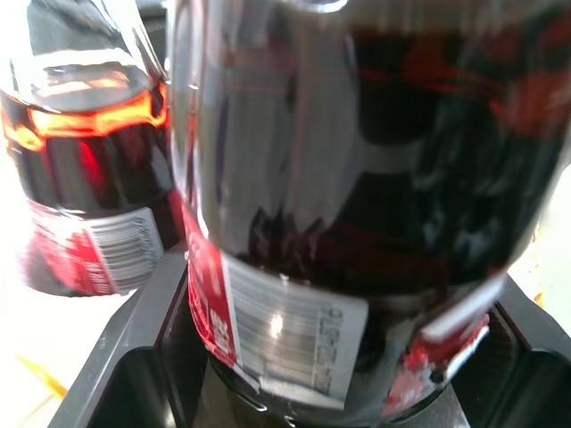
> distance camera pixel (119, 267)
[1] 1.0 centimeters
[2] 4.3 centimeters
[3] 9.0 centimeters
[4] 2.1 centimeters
3
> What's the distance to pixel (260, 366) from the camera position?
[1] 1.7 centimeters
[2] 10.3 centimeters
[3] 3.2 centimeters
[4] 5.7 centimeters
4
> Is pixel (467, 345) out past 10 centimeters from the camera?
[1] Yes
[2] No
2
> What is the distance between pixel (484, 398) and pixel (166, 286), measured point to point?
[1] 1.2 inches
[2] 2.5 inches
2
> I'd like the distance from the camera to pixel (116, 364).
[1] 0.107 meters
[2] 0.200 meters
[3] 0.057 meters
3
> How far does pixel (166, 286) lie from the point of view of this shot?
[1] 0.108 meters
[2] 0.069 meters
2
